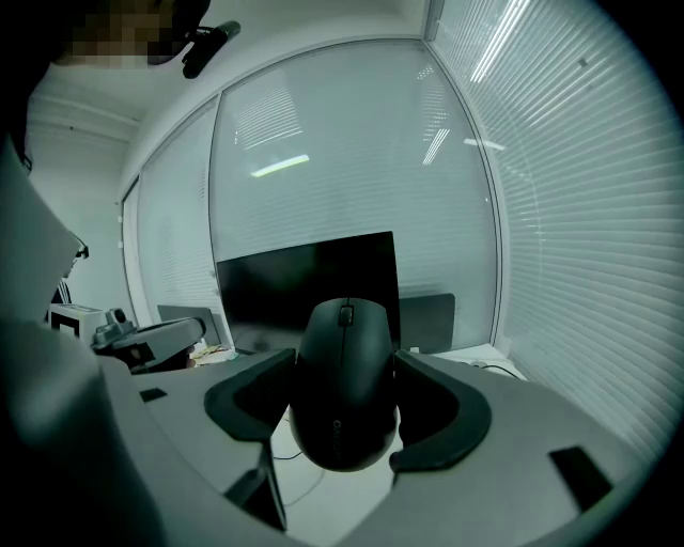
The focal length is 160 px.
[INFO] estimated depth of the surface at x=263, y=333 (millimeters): 489
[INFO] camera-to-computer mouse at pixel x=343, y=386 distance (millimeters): 86
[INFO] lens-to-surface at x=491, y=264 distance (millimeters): 469
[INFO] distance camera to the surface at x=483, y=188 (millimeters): 434
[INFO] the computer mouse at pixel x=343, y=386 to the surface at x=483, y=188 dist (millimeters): 715
